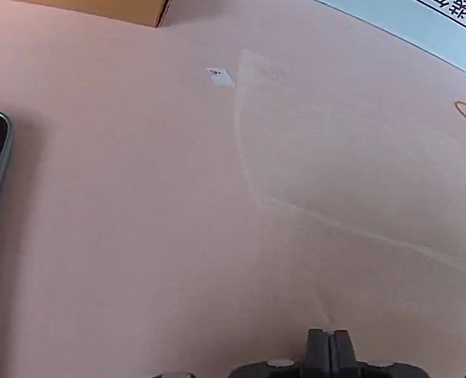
**What's the spatial distance between the point at (327, 44) and the point at (222, 169) in millimetres?**
233

**When you look at this photo, can you tell me which of the two, the point at (117, 226) or the point at (327, 44), is positioned farther away from the camera that took it?**
point at (327, 44)

**Distance between the point at (99, 1) and the point at (117, 226) please
Answer in millimetres.**
180

**Compared to the point at (145, 290), how much farther from the lens is the point at (99, 1) in millimetres?**
124

**The point at (222, 169) — depth in millimetres?**
227

**Is it the point at (140, 110) or the point at (27, 345) that's farther from the camera?**
point at (140, 110)

